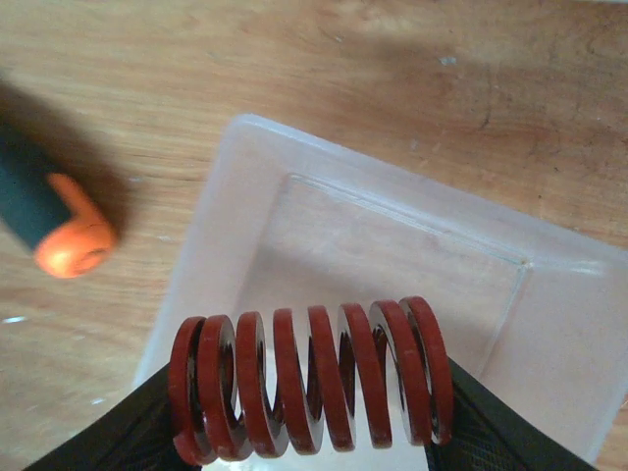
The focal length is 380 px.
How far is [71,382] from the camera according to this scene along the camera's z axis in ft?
0.712

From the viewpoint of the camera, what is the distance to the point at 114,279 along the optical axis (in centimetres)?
21.1

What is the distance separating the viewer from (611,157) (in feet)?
0.576

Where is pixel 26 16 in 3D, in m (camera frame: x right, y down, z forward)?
(-0.161, -0.123, 0.213)

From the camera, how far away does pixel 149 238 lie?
8.18 inches

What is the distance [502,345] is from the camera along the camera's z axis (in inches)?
7.22

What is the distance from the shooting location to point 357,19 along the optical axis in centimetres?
18.9

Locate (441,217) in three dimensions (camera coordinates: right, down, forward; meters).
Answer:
(0.063, -0.008, 0.185)

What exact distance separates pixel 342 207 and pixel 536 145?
9.6cm

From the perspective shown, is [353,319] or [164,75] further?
[164,75]

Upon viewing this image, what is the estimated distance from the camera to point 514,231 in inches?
6.94

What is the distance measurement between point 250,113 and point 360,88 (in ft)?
0.189

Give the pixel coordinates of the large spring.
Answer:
[309,378]

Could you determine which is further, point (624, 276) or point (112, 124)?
point (112, 124)

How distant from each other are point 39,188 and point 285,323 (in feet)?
0.528

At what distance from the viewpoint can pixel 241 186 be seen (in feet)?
0.647

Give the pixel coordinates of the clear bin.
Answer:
(221, 226)

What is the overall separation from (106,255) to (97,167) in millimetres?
53

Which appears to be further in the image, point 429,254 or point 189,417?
point 429,254
